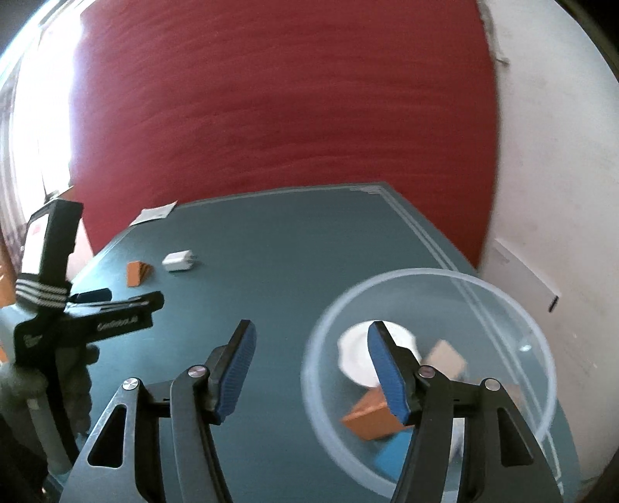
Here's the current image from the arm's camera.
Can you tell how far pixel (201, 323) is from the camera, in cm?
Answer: About 24.6 cm.
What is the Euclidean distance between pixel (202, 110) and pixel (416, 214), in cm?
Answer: About 63.1 cm.
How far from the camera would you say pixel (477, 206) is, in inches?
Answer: About 26.7 in.
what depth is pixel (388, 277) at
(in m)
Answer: About 0.220 m.
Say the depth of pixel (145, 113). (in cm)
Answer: About 52.5 cm.
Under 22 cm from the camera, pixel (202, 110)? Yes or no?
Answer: No.
